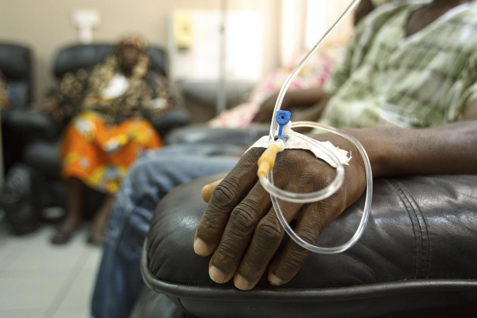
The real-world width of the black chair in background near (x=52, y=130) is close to 1.0 meters.
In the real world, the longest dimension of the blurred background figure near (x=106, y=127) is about 1.2 meters.
